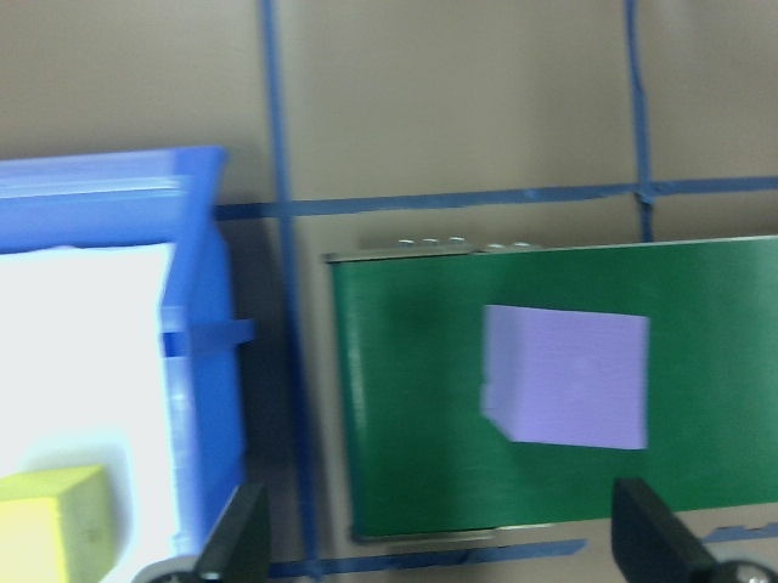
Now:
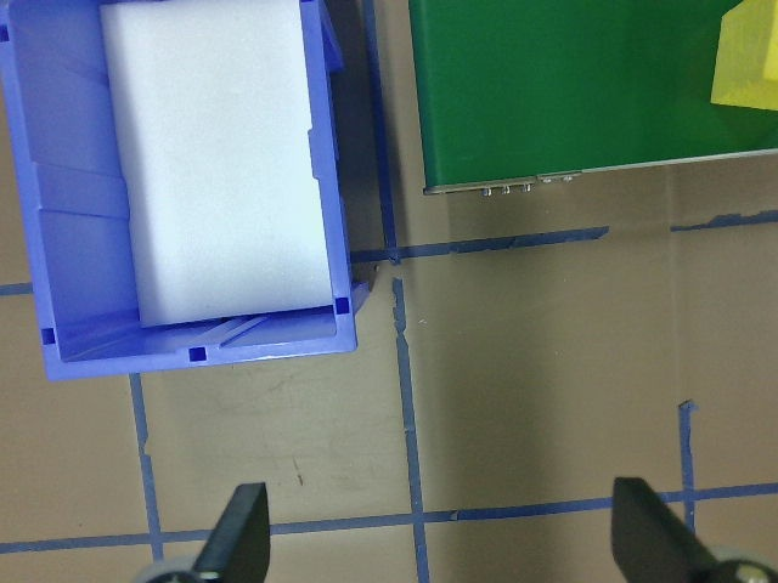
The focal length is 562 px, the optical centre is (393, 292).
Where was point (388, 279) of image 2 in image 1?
out of view
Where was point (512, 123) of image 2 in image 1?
[465, 459]
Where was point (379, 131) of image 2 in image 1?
[300, 412]
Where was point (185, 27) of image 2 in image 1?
[44, 293]
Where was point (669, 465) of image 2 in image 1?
out of view
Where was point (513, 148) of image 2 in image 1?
[466, 493]
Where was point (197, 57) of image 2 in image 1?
[58, 333]
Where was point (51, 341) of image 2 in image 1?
out of view
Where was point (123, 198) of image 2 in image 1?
out of view
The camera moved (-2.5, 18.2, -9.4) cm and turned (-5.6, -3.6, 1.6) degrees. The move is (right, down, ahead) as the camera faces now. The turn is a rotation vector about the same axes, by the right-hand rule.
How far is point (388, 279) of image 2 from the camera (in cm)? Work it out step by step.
In image 1: out of view, so can't triangulate
Estimated depth ≈ 49.0 cm
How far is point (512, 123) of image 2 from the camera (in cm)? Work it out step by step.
In image 1: (465, 459)
Lens distortion: small
Corrected for the turn = (465, 459) rotated by (5.6, 3.6, -1.6) degrees = (503, 400)
Shift in y = 400 − 123 = 277 px
Pixels from centre = 400 − 292 = 108 px
Depth = (focal length × move down − pixels from centre × move ahead) / shift = (562 × 18.2 − 108 × (-9.4)) / 277 = (10228.4 − (-1015.2)) / 277 = 11243.6 / 277 = 40.6 cm
